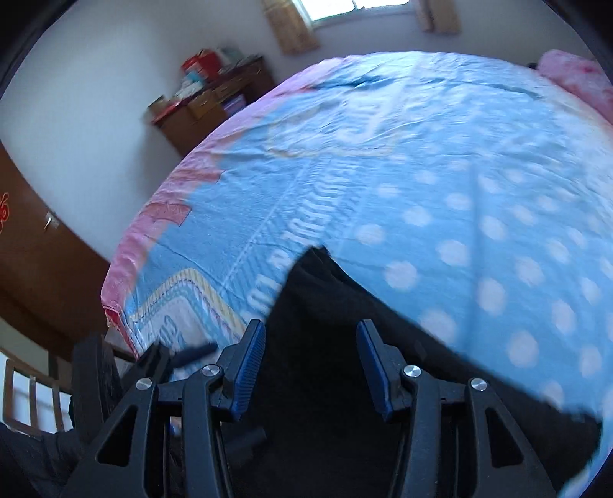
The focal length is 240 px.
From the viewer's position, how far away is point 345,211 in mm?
271

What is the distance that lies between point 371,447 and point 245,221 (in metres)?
0.317

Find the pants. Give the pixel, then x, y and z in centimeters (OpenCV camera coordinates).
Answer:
(326, 383), at (1.5, 9.6, 17.3)

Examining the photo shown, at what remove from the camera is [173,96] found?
1.405 m

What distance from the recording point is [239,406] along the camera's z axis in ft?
0.221

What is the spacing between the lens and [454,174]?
0.238m

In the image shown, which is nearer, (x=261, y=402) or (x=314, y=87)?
(x=261, y=402)

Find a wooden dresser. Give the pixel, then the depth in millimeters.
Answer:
[215, 103], 1484 millimeters

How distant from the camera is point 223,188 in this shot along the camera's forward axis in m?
0.421

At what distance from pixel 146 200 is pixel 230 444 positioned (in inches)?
87.19

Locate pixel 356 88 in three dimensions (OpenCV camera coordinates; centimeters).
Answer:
(13.4, -48.1, 50.7)

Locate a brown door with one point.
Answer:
(34,245)

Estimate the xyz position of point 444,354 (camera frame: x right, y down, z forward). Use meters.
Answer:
(0.098, 0.065, 0.141)

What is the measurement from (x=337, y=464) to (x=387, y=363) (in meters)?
0.132

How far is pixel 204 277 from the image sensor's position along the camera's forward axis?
0.303 meters

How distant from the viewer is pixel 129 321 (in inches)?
13.67

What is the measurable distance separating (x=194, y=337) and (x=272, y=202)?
21.5cm

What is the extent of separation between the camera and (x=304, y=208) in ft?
0.978

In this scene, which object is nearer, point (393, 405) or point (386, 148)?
point (393, 405)

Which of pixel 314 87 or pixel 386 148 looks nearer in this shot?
pixel 386 148
